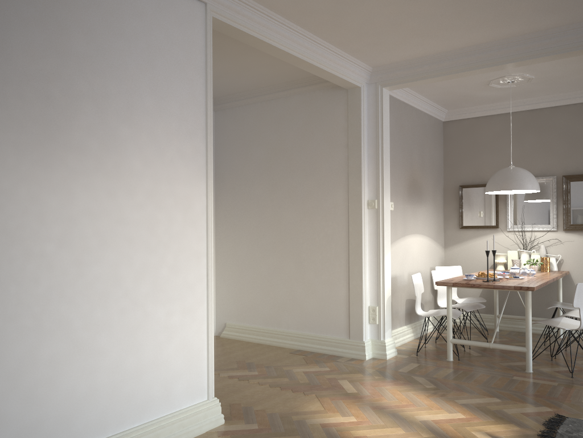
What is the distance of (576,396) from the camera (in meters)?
3.71

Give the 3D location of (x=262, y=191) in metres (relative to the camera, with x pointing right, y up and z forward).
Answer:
(-0.33, 0.39, 5.60)

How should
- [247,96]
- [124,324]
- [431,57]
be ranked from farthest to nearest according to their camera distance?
[247,96], [431,57], [124,324]

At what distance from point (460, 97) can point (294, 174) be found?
7.39 ft

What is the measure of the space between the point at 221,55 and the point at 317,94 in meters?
1.15

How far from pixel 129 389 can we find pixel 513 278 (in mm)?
3751

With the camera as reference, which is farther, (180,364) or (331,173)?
(331,173)

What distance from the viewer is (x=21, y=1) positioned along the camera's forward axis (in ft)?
7.47

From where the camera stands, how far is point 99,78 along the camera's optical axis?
8.49ft

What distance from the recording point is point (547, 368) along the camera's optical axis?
14.7 ft

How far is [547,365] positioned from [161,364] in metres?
3.50

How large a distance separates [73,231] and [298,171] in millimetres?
3123

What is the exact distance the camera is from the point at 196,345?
3103 millimetres

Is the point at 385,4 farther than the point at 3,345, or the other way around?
the point at 385,4

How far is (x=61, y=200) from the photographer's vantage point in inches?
95.0

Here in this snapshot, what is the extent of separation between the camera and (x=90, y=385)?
99.4 inches

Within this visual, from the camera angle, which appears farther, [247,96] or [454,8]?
[247,96]

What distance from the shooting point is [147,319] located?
2814 mm

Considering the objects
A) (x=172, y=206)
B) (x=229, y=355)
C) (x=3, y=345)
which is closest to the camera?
(x=3, y=345)

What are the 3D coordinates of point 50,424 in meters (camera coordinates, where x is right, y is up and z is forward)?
(-1.13, -0.92, 2.36)

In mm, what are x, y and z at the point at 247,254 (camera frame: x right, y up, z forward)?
(-500, -306, 5724)

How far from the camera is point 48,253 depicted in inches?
92.9

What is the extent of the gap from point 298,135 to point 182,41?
7.83 feet
